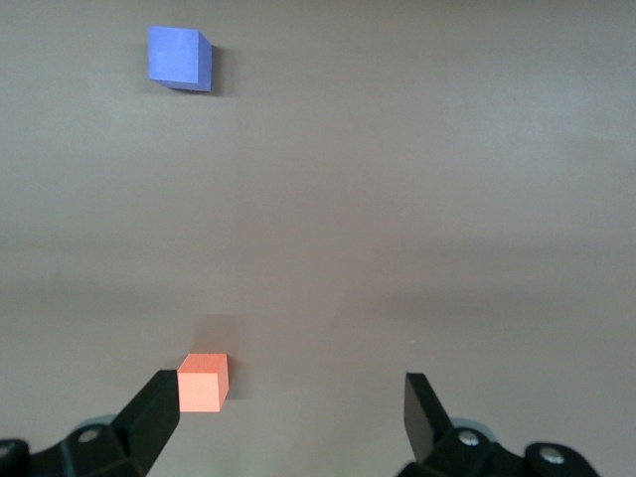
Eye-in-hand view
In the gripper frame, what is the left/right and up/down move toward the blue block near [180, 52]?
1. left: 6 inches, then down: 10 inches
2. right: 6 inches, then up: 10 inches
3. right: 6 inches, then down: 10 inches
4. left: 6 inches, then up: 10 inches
4
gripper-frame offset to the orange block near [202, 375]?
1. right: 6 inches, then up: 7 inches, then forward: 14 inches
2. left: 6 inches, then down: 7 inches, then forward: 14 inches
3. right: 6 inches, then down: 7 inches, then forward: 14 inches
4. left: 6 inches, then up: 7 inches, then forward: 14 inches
2
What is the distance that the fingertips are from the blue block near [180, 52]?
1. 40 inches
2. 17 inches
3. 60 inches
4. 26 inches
2
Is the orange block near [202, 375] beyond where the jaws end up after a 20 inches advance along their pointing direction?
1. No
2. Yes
1
